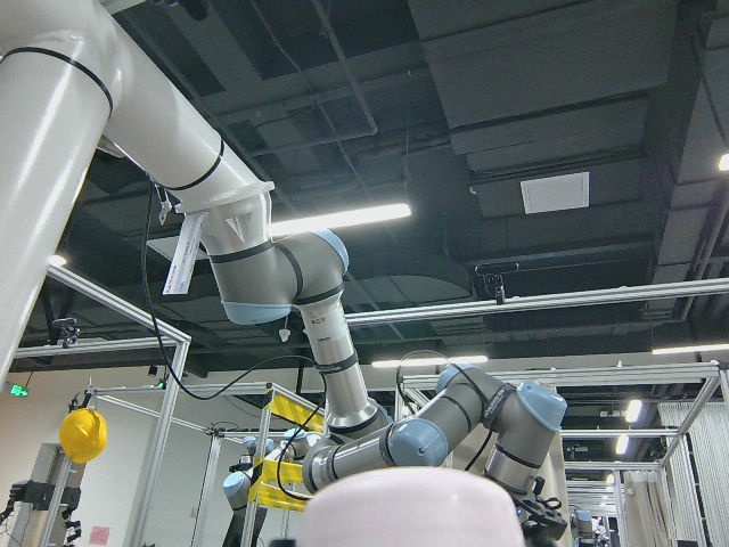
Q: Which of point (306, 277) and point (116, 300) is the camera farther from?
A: Point (116, 300).
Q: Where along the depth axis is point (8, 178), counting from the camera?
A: 519 mm.
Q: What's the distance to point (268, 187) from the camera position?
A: 921 mm.
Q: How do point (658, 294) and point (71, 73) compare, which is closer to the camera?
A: Point (71, 73).
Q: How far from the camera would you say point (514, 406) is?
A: 791 mm.
